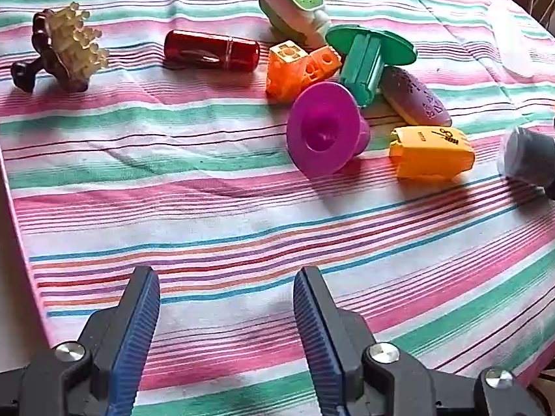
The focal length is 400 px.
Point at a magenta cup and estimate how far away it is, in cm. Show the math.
Position in the image: (326, 129)
Edge pixels: (303, 91), (342, 166)
Size in pixels = √((342 − 303)² + (166 − 91)²) = 85 px
Physical size ≈ 5.2 cm
Depth = focal length × physical size / size in pixels = 400 × 5.2 / 85 = 24.5 cm
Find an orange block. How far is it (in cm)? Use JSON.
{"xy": [294, 71], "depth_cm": 26.6}
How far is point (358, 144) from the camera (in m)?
0.228
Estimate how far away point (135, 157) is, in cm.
23.5
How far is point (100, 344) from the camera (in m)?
0.081
